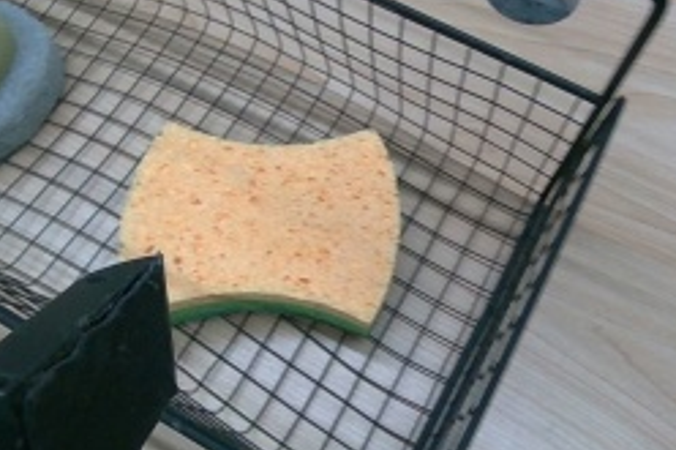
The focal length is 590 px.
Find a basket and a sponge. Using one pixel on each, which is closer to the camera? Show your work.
Basket: pixel (222, 39), depth ≈ 28.1 cm
Sponge: pixel (271, 219), depth ≈ 21.3 cm
Comparison: 21.3 < 28.1
Answer: sponge
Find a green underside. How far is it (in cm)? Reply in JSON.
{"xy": [192, 312], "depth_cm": 21.2}
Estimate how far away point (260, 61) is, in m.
0.277
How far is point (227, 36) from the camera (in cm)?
27.9
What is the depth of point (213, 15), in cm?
28.8
